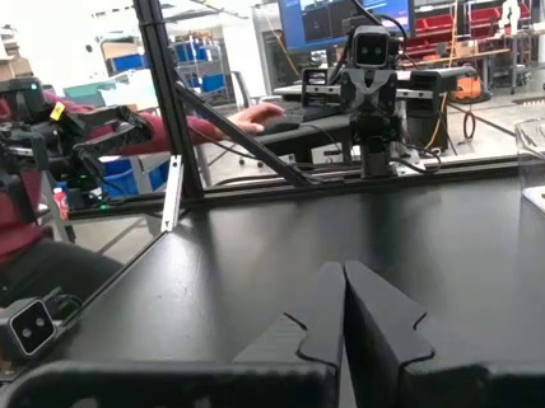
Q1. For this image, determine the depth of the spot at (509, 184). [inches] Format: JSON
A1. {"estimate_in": 25.6}

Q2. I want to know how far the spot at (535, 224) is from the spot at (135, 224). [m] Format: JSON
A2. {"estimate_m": 0.688}

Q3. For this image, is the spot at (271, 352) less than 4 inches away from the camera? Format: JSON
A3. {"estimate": true}

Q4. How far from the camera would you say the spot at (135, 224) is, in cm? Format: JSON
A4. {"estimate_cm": 83.5}

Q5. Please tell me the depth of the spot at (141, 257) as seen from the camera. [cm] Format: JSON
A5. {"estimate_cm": 63.4}

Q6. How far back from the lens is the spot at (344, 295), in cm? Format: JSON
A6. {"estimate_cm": 8.4}

